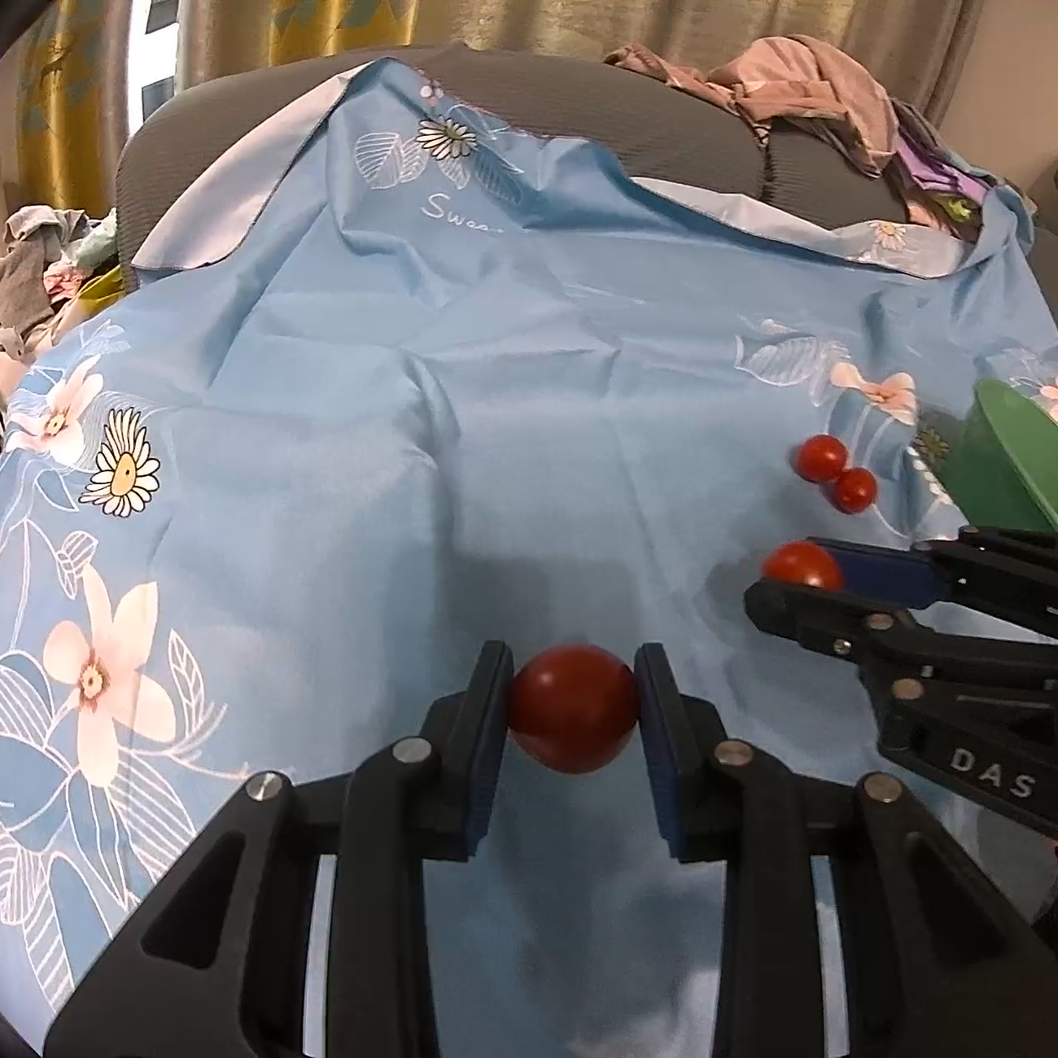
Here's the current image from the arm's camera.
Flicking between left and right images of a stereo camera here, which would appear to jump less: the round tomato located at [824, 456] or the red tomato located at [575, 703]?
=> the round tomato
In a pixel editor, which arrow, right or left, would you hold to drag a marker placed on the red tomato located at [575, 703] over to the round tomato located at [824, 456]?
=> right
Which direction, left or right, must x grow across the image so that the round tomato located at [824, 456] gets a smaller x than the red tomato located at [575, 703]?
=> left
